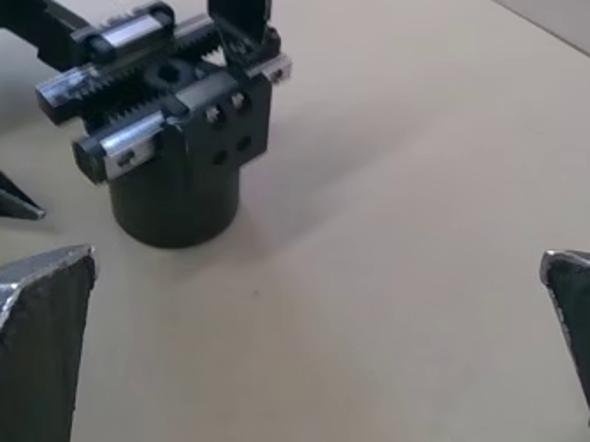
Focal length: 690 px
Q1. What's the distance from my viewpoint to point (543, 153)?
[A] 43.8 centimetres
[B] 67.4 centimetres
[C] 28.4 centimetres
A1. C

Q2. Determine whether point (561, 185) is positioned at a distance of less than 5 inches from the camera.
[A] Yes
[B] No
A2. B

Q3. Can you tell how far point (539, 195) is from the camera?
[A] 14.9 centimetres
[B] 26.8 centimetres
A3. B

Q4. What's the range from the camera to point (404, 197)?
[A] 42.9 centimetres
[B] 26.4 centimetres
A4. B

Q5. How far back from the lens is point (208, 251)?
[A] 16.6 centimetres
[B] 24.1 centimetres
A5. B

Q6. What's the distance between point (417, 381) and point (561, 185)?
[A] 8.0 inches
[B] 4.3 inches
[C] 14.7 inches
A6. B

